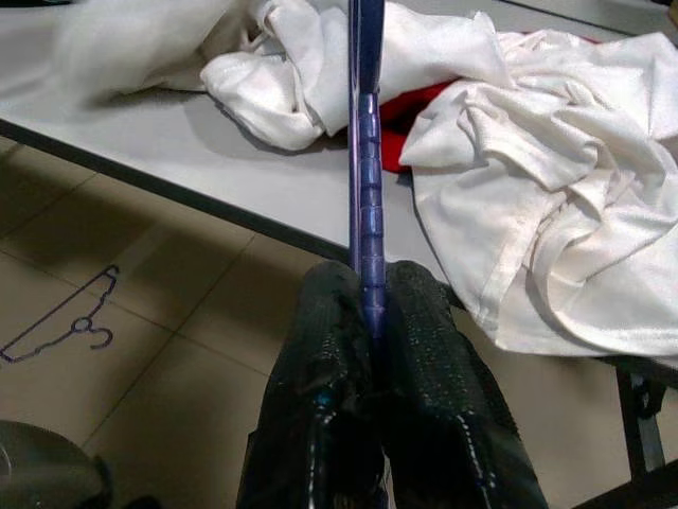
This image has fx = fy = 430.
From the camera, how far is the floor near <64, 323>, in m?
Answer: Approximately 0.991 meters
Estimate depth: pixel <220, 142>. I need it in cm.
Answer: Approximately 31.8 centimeters
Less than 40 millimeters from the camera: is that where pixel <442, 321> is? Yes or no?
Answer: No
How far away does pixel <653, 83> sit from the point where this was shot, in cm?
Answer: Approximately 29.4 centimeters
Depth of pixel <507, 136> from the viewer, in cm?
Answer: Approximately 25.1 centimeters
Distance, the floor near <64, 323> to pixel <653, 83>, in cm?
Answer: Approximately 114.1 centimeters
